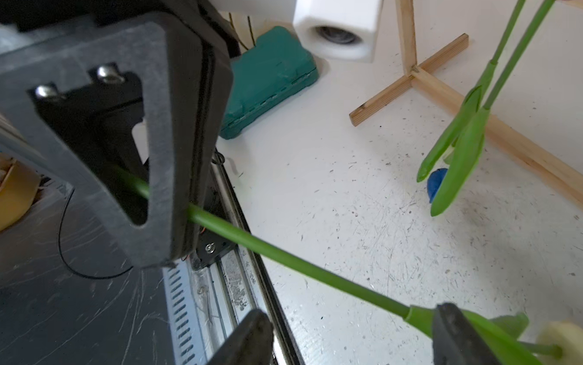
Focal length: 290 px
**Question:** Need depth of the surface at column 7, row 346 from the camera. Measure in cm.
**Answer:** 55.8 centimetres

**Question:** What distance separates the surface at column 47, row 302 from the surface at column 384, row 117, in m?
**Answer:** 0.627 metres

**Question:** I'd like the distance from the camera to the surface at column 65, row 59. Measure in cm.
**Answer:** 10.5 centimetres

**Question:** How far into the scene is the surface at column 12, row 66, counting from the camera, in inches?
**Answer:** 4.2 inches

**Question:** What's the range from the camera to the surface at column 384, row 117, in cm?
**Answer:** 48.6 centimetres

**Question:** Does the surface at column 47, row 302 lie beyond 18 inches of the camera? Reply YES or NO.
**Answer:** YES

